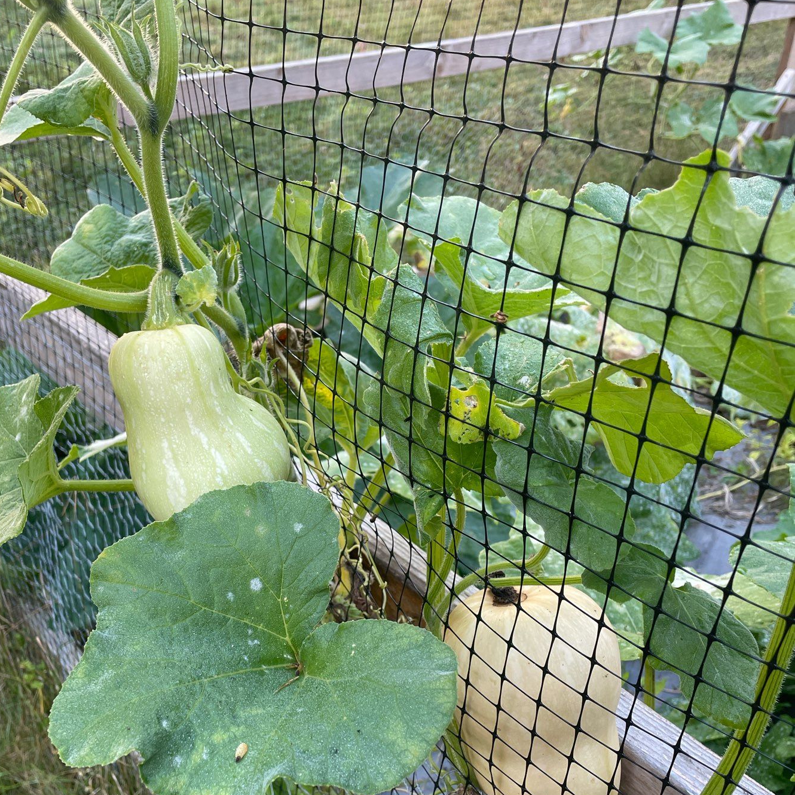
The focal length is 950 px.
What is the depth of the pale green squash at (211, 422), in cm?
71.5
